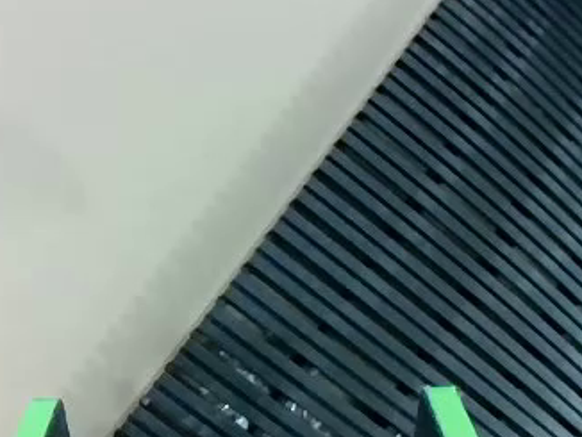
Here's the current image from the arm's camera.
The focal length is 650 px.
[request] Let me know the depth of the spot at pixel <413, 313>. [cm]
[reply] Roughly 25.7 centimetres.
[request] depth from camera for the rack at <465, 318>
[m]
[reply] Depth: 0.262 metres.
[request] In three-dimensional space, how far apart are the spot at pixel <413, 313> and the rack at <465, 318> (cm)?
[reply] I'd say 2.4 centimetres.
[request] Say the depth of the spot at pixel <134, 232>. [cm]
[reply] The camera is 25.4 centimetres from the spot at pixel <134, 232>.
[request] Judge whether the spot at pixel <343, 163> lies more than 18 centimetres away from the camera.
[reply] Yes
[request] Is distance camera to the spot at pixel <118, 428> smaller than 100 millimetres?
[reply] No
